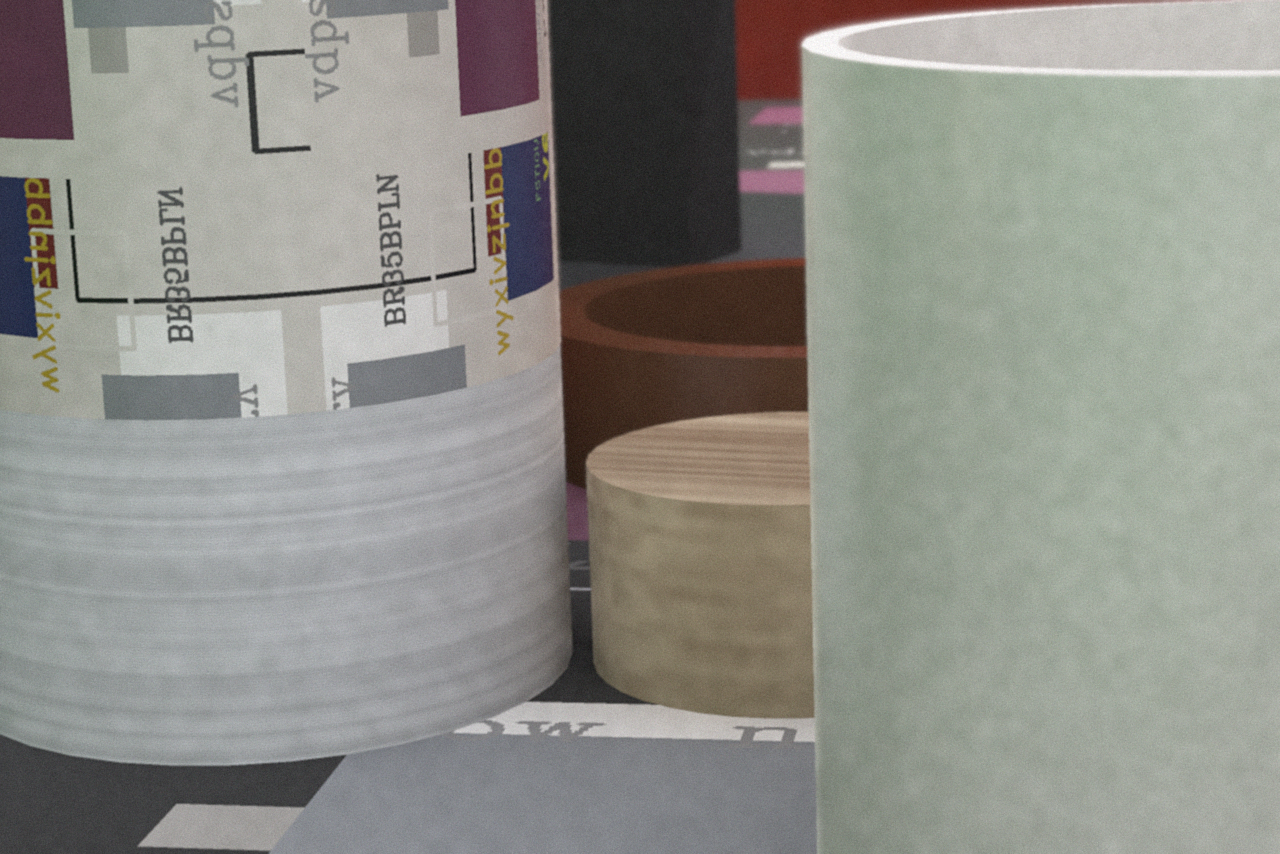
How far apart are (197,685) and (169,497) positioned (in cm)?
2.2

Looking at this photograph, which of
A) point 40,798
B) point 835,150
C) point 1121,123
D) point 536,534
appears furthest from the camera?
point 536,534

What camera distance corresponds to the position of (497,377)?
0.998 ft

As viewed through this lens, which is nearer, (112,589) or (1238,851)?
(1238,851)

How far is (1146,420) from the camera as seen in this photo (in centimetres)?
19.7

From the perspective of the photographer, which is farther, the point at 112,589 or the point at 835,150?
the point at 112,589

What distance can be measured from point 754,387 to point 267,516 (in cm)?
12.0

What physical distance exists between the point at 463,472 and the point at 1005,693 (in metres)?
0.106

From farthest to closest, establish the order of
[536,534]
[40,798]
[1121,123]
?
1. [536,534]
2. [40,798]
3. [1121,123]

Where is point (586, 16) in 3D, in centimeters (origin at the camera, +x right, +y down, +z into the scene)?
(-1.1, -8.8, 56.1)

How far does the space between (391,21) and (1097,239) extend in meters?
0.113

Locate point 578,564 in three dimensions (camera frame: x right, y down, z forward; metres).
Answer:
(-0.009, 0.020, 0.374)

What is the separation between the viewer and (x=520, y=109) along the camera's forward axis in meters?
0.304

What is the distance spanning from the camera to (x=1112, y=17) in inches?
10.33

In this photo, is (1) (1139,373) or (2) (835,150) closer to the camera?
(1) (1139,373)

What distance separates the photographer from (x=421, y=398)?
29.6 cm

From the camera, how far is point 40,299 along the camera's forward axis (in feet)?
0.950

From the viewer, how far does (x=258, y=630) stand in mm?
294

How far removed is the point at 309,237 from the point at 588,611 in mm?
85

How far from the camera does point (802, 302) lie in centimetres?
47.6

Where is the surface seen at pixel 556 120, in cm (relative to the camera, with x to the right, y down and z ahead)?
(-1.8, -6.6, 57.0)

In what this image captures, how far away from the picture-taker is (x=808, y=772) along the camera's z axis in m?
0.289

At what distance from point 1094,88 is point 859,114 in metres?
0.024
